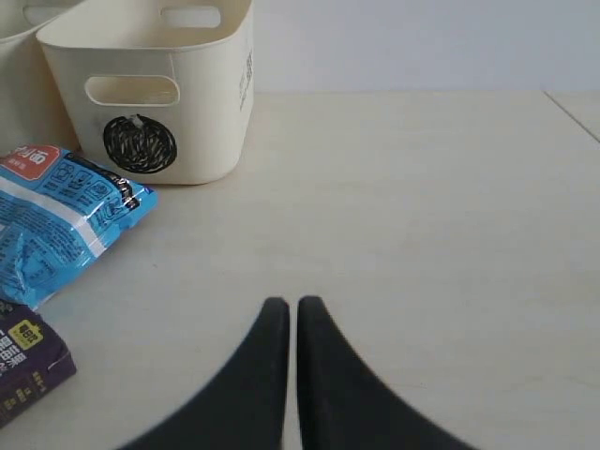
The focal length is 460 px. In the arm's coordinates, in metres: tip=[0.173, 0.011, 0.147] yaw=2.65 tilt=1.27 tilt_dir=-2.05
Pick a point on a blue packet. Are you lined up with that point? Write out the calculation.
Blue packet: pixel (56, 219)
Where the gripper would land if lowered straight down: below the picture
Offset right in the picture ≈ -0.184 m
Offset up in the picture ≈ 0.197 m
Picture right, in the arm's axes = (cos(yaw), sin(yaw)) = (cos(2.65), sin(2.65)) = (-0.882, 0.472)
Picture up, in the arm's axes = (-sin(yaw), cos(yaw)) = (-0.472, -0.882)
Move = offset right × picture right + offset up × picture up = -0.184 × (-0.882, 0.472) + 0.197 × (-0.472, -0.882) = (0.069, -0.261) m
Goal = tip + move = (0.173, 0.011) + (0.069, -0.261) = (0.242, -0.250) m
Distance to move = √(0.069² + (-0.261)²) = 0.270 m
Lined up (within 0.02 m)? 0.270 ≥ 0.02, so no
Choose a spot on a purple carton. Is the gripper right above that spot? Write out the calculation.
Purple carton: pixel (28, 362)
Where the gripper would land if lowered straight down: below the picture
Offset right in the picture ≈ -0.161 m
Offset up in the picture ≈ 0.087 m
Picture right, in the arm's axes = (cos(yaw), sin(yaw)) = (cos(2.65), sin(2.65)) = (-0.882, 0.472)
Picture up, in the arm's axes = (-sin(yaw), cos(yaw)) = (-0.472, -0.882)
Move = offset right × picture right + offset up × picture up = -0.161 × (-0.882, 0.472) + 0.087 × (-0.472, -0.882) = (0.101, -0.153) m
Goal = tip + move = (0.173, 0.011) + (0.101, -0.153) = (0.274, -0.142) m
Distance to move = √(0.101² + (-0.153)²) = 0.183 m
Lined up (within 0.02 m)? 0.183 ≥ 0.02, so no
